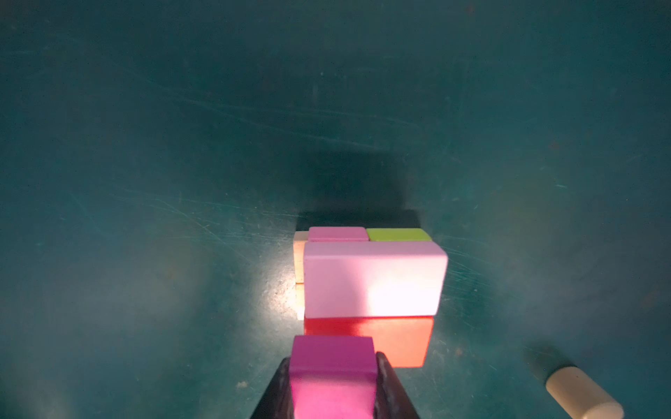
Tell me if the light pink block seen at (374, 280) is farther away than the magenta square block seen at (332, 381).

yep

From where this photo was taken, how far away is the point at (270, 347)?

~16.9 cm

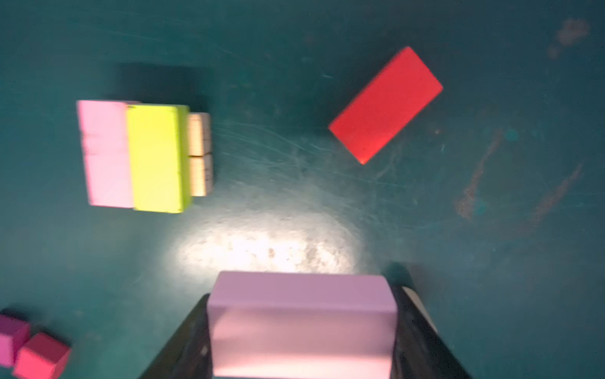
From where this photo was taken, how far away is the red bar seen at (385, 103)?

~14.6 cm

